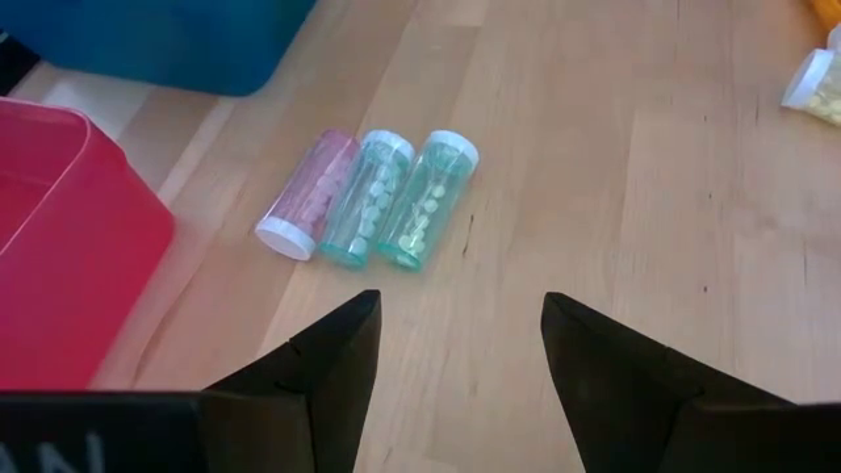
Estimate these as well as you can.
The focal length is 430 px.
Prompt: depth from camera for the pink bottle near (291, 227)
I need it in cm.
Response: 18.6 centimeters.

Prompt: Let's figure out how wide the teal-tinted bottle near (448, 159) is. I need it in cm.
Response: I'd say 2.5 centimeters.

Prompt: How much distance separates the camera from the red bin in cm?
Response: Approximately 16.4 centimeters.

Prompt: how long is the teal-tinted bottle near (448, 159) actually, not in the image
I need it in cm.
Response: 6.5 centimeters.

Prompt: So how far away from us is the teal-tinted bottle near (448, 159) in this picture in cm?
Response: Maybe 19.7 centimeters.

